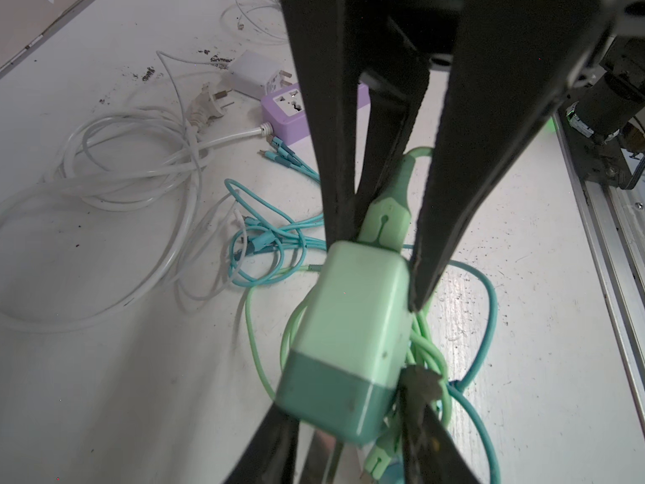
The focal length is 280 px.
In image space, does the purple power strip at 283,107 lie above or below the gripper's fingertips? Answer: In the photo, the purple power strip at 283,107 is above the gripper's fingertips.
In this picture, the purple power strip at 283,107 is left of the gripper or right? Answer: Left, I think.
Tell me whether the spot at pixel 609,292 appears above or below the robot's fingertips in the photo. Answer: The spot at pixel 609,292 appears above the robot's fingertips in the photo.
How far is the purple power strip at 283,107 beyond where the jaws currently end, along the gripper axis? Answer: Around 28.2 cm forward.
